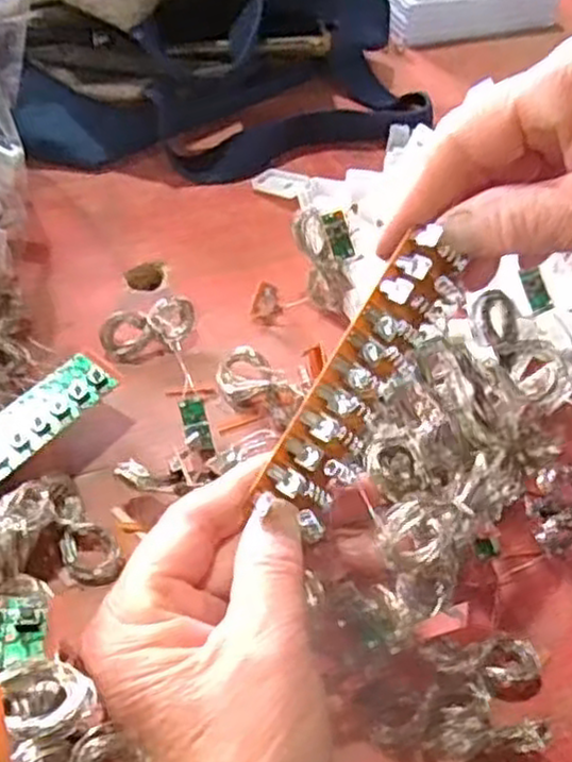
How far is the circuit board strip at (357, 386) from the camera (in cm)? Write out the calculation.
Opposite edges: (441, 232), (286, 502)
True span ≈ 10.0 cm
Span in pixels = √((441 - 286)² + (502 - 232)²) = 311 px
Focal length ≈ 790 px
Distance = focal length · true span / span in pixels = 790 · 10.0 / 311 = 25.4 cm
